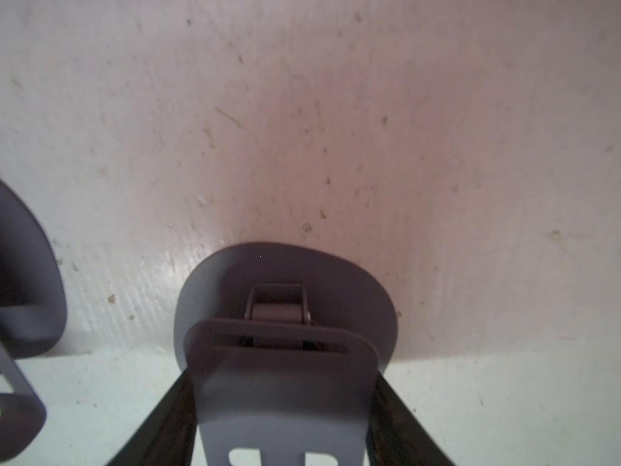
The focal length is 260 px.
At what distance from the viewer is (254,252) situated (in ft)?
0.28

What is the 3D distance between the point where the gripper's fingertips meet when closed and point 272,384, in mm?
19

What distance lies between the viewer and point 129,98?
0.07 m

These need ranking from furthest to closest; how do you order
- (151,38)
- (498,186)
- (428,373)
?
(428,373), (498,186), (151,38)

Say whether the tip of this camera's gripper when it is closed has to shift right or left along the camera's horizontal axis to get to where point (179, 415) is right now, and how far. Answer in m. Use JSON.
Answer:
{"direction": "left", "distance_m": 0.030}

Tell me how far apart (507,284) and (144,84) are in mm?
129

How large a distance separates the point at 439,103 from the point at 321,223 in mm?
44

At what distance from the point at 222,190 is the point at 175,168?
1.5 cm

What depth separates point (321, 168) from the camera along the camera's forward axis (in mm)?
79

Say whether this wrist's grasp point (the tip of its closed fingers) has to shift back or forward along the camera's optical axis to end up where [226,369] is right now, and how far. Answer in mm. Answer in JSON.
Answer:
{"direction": "back", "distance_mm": 19}

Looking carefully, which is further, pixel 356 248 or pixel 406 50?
pixel 356 248

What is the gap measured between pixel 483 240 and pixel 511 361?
0.06 meters

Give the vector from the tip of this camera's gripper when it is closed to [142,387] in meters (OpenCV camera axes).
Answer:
(-0.066, 0.014, 0.014)

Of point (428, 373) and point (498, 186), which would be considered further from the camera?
point (428, 373)

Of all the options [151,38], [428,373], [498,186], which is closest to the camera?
[151,38]

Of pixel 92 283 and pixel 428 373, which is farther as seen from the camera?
pixel 428 373

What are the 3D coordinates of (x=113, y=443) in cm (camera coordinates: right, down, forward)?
(-10.0, 10.0, 12.3)

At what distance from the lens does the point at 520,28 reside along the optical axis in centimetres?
6.9

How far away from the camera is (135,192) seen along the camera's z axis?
0.252 feet

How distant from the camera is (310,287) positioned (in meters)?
0.09

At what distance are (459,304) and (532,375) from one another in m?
0.05

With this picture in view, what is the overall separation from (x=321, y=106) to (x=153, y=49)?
4.6cm

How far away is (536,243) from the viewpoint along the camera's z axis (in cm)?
9.3

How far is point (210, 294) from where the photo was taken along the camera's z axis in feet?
0.30

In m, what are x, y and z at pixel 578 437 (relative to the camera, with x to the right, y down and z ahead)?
(0.121, 0.087, 0.133)

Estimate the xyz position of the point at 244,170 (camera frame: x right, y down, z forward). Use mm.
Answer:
(-20, -18, 77)

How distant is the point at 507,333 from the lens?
107mm
